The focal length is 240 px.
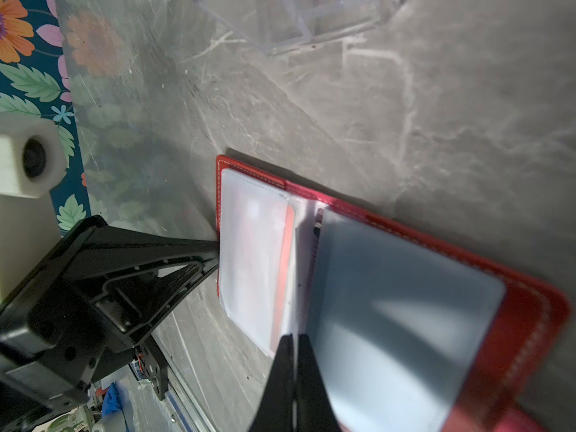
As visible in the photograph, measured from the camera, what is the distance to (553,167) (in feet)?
0.199

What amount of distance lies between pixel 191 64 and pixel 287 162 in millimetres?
103

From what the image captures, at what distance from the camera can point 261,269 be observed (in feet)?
0.442

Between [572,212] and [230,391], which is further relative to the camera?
[230,391]

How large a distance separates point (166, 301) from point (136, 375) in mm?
380

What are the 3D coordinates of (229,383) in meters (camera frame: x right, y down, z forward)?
(-0.051, 0.136, 0.216)

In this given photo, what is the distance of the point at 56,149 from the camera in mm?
133

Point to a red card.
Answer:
(287,269)

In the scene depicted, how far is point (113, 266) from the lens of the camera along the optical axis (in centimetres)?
14.4

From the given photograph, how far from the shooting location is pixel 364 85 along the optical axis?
0.290 ft

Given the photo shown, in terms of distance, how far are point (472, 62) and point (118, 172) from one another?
369 millimetres

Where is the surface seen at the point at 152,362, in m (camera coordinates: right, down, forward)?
(-0.185, 0.188, 0.341)

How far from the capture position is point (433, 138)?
77mm

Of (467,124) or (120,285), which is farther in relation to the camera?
(120,285)

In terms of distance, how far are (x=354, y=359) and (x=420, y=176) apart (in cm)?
7.7

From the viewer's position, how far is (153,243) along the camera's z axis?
0.157m

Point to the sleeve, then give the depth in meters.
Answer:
[253,254], 0.137 meters

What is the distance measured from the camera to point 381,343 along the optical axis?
0.098 meters

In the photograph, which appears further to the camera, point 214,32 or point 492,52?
point 214,32
